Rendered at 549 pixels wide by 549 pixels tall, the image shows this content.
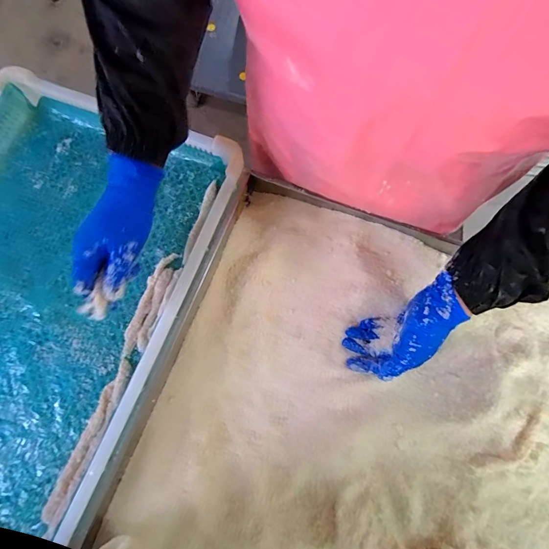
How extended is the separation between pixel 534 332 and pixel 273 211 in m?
0.41

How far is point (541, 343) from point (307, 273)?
1.084 ft

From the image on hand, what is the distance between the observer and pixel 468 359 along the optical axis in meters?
0.47

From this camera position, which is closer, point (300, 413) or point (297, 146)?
point (297, 146)

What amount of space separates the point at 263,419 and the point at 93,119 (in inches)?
21.00

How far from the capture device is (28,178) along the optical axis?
519 millimetres

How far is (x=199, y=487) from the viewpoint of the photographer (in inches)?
17.36

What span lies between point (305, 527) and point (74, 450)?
0.31 meters

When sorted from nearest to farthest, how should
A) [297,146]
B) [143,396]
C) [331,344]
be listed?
[297,146] → [143,396] → [331,344]

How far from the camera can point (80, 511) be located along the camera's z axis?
0.38 meters

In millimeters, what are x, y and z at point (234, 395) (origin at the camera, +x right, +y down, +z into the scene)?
(-58, 175, 488)

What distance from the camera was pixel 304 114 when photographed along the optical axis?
282 mm

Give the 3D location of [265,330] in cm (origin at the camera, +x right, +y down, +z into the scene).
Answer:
(-1.3, 8.4, 50.3)

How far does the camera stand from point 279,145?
42.0 centimetres

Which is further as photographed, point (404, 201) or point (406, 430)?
point (406, 430)

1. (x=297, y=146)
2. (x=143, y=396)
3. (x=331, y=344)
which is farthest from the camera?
(x=331, y=344)

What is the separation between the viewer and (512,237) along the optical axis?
0.34 meters

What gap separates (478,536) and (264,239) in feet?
1.54

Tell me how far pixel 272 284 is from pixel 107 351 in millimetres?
245

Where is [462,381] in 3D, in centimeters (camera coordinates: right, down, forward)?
(25.7, 14.6, 46.1)

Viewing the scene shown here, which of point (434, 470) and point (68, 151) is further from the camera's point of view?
point (68, 151)

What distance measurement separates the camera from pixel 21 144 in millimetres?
532

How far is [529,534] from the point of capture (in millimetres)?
420
